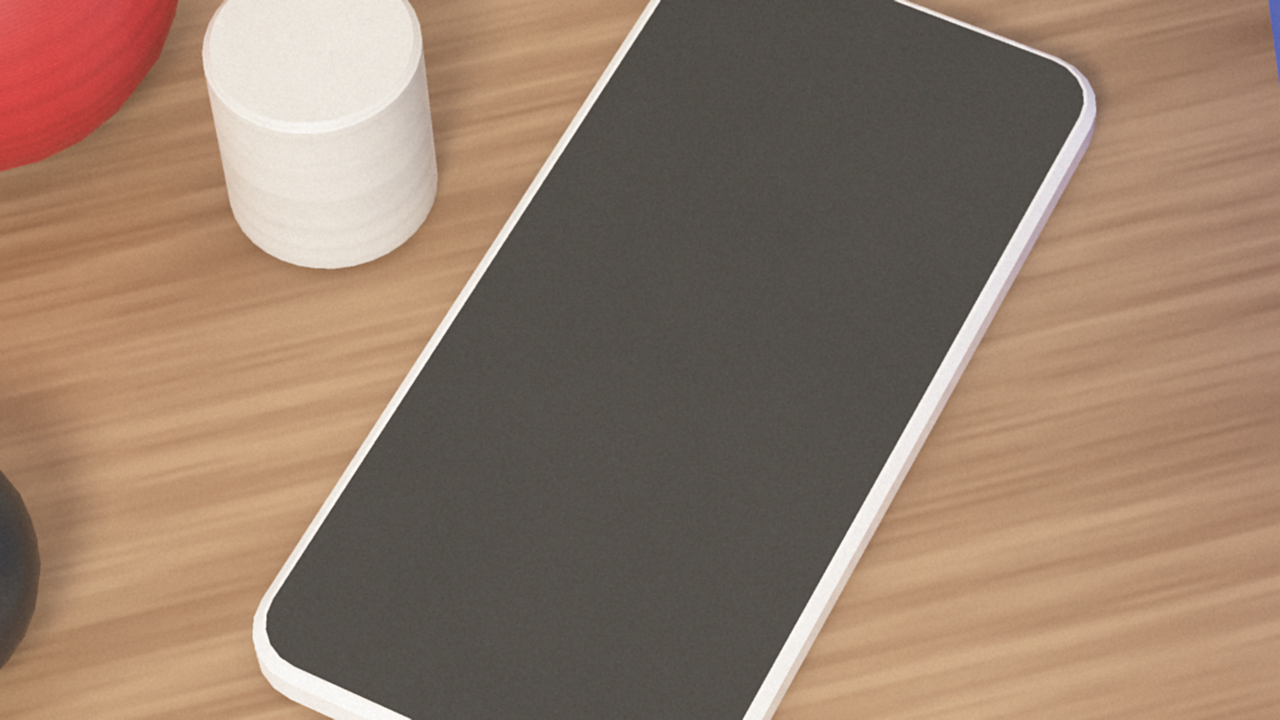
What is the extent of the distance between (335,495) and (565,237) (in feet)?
0.189

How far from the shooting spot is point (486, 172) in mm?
608

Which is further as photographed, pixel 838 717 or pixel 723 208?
pixel 723 208

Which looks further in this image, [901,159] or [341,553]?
[901,159]

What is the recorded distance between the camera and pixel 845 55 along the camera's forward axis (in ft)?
1.997

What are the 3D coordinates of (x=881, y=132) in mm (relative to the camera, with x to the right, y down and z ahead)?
(38, -36, 600)

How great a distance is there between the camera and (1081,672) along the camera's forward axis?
1.819ft

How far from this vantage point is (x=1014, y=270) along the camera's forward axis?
1.932 ft

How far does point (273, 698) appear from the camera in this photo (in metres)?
0.555

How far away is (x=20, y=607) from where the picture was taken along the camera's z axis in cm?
53.7

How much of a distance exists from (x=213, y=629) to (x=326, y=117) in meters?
0.078

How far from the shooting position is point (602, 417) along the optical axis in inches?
22.49

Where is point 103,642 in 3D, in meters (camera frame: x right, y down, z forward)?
(-0.080, 0.042, 0.561)

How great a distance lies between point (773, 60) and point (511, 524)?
9.6 centimetres

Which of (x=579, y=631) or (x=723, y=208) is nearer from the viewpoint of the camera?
(x=579, y=631)

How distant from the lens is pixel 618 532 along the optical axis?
1.837 ft

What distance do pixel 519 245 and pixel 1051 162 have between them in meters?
0.085
